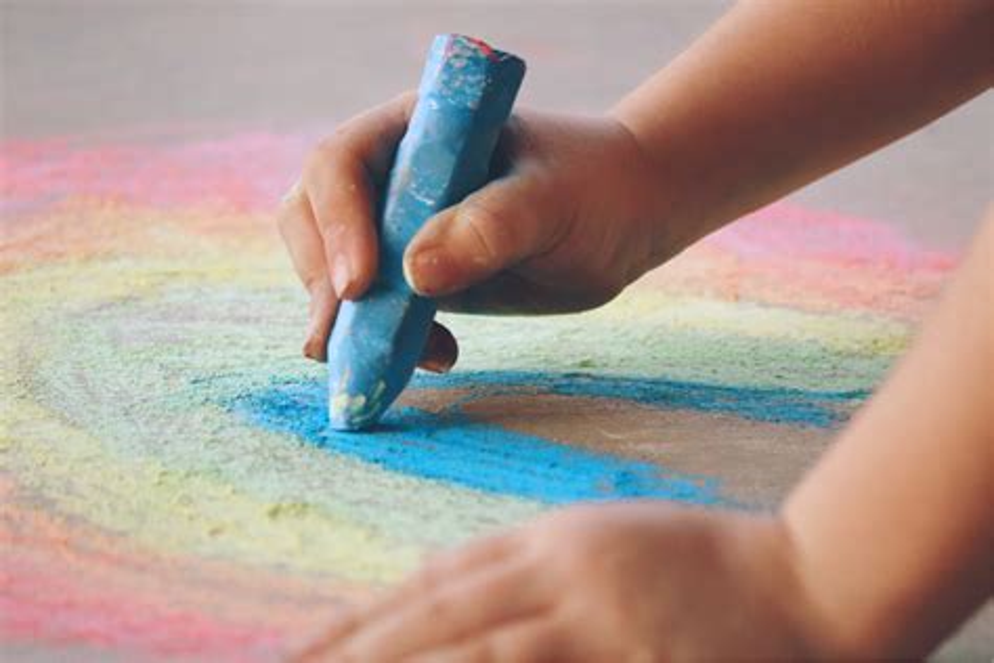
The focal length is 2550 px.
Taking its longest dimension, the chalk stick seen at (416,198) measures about 10.0cm.
